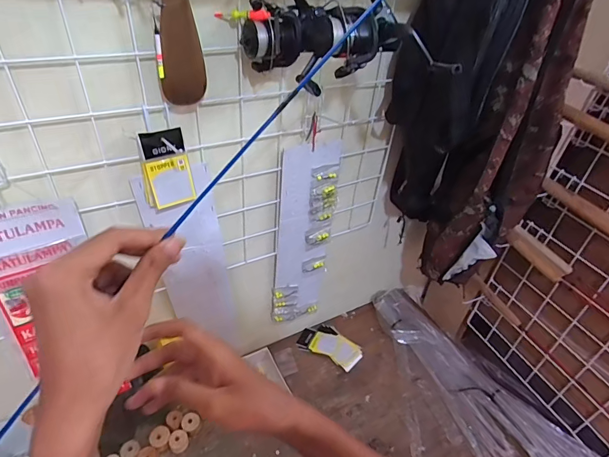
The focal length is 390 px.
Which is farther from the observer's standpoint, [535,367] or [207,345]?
[535,367]

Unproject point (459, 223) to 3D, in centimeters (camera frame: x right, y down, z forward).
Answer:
(26.5, -0.9, 66.3)

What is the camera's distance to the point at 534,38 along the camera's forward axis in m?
0.515

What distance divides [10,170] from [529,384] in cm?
100.1

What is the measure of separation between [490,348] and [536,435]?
22.8 cm

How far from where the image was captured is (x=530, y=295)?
31.15 inches

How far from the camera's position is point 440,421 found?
2.503ft

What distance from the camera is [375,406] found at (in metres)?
0.786

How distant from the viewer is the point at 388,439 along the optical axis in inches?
29.23

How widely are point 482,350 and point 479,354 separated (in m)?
0.013

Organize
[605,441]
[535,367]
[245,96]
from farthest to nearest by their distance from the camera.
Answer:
[535,367], [605,441], [245,96]

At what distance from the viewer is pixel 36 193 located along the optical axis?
1.472 feet

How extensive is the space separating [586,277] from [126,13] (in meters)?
0.781

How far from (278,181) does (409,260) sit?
0.604 m

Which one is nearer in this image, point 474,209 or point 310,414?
point 310,414

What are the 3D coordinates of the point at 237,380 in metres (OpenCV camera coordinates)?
(-0.058, 0.131, 0.333)

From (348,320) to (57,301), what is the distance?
2.517 ft

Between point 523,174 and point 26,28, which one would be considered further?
point 523,174

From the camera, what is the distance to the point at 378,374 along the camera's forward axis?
33.02 inches

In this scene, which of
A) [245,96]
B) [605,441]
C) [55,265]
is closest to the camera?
[55,265]

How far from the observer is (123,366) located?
241mm

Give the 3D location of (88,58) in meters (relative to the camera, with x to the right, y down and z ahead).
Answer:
(-0.222, -0.175, 0.398)

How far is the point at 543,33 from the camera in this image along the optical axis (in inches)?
19.95
